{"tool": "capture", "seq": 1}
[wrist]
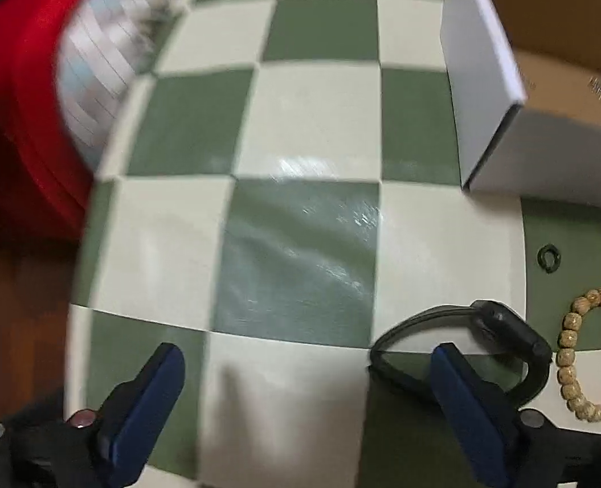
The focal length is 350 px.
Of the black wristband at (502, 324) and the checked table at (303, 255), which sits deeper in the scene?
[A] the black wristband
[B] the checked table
[B] the checked table
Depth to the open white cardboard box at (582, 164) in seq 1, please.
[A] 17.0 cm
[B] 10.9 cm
[B] 10.9 cm
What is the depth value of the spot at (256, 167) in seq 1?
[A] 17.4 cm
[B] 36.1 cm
[A] 17.4 cm
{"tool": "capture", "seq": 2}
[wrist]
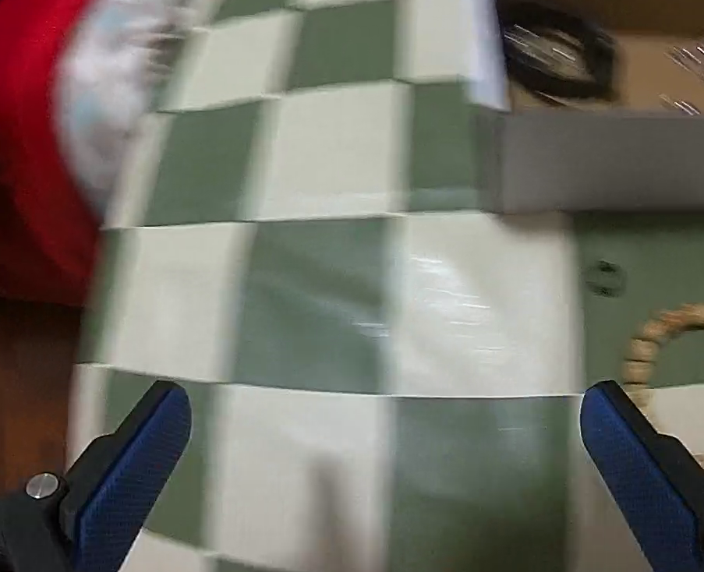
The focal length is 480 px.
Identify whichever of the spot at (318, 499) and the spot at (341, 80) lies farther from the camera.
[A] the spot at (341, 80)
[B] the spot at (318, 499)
[A] the spot at (341, 80)
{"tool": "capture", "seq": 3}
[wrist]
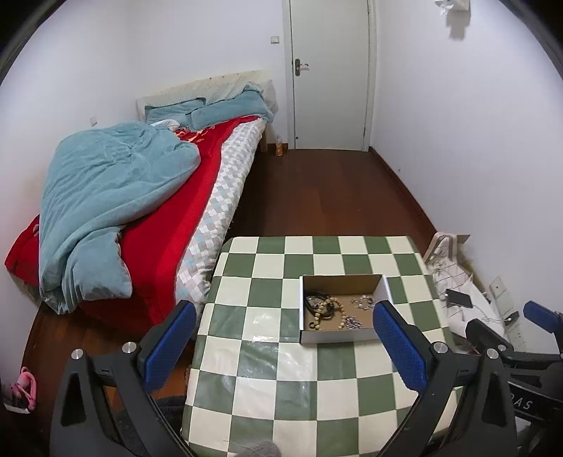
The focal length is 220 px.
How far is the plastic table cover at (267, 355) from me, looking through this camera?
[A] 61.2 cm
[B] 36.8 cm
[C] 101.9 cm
[B] 36.8 cm
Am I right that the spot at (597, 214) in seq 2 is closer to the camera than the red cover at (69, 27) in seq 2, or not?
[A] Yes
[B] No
[A] Yes
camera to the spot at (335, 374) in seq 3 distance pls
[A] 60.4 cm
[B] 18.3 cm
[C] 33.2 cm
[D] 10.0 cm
[C] 33.2 cm
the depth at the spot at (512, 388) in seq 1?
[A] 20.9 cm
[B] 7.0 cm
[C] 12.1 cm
[C] 12.1 cm
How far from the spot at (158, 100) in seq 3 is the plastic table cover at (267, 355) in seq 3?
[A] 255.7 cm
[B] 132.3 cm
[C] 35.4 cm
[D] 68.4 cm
[A] 255.7 cm
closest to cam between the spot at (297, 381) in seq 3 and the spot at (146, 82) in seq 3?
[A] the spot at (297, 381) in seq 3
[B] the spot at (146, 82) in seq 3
[A] the spot at (297, 381) in seq 3
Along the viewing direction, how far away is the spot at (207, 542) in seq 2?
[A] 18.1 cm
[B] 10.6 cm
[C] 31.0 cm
[A] 18.1 cm
